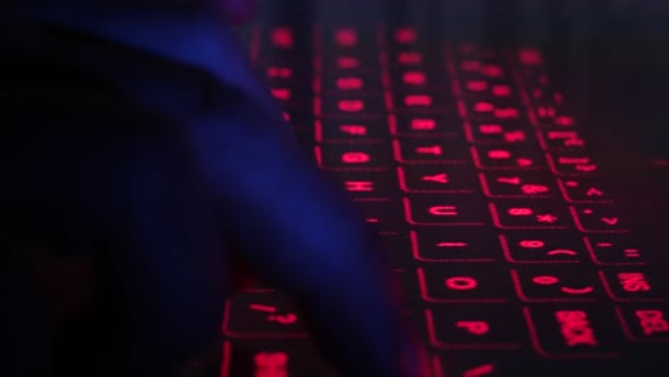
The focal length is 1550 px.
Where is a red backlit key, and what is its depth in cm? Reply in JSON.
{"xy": [476, 327], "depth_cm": 27.0}
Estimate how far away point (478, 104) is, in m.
0.374
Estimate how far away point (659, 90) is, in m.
0.385
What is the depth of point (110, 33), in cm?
24.0
